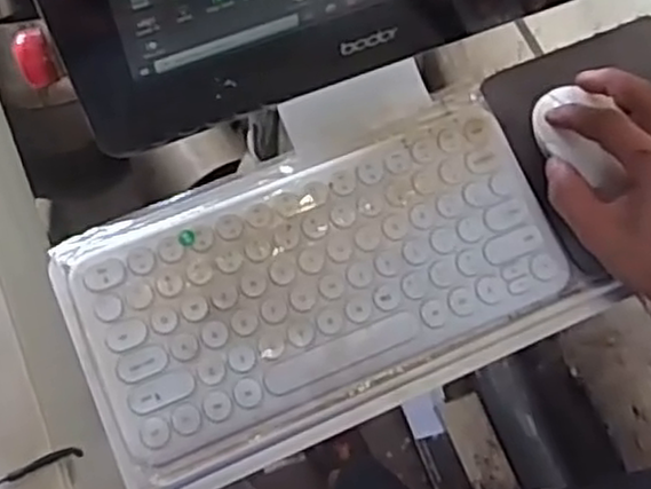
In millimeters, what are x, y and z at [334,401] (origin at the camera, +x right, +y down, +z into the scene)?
(5, 93, 497)

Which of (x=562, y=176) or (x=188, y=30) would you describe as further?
(x=562, y=176)

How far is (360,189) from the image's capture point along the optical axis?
20.41 inches

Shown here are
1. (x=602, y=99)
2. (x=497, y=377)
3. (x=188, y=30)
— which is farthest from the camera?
(x=497, y=377)

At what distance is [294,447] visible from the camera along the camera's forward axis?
1.602 feet

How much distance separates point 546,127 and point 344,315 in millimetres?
181

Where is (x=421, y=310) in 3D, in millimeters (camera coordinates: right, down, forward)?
(58, 40, 507)

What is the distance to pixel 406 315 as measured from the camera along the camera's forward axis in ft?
1.662

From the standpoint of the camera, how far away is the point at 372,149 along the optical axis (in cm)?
52.6

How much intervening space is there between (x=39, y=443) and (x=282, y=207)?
17.01 inches

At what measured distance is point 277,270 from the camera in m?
0.501

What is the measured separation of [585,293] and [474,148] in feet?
0.375

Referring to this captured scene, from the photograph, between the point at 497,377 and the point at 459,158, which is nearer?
the point at 459,158

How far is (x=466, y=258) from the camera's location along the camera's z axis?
518mm

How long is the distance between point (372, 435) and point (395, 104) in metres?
1.158

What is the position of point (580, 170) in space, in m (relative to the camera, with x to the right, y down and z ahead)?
(0.161, -0.047, 0.530)

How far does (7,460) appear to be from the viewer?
77.1 cm

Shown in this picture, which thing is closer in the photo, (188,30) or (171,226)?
(188,30)

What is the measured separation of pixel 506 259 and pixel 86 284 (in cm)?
25.6

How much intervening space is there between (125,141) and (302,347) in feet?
0.562

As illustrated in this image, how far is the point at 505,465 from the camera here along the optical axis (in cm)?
156.0

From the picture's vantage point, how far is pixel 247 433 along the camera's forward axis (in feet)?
1.573

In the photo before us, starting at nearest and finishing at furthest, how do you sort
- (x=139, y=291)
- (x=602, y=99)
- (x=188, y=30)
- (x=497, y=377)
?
1. (x=188, y=30)
2. (x=139, y=291)
3. (x=602, y=99)
4. (x=497, y=377)
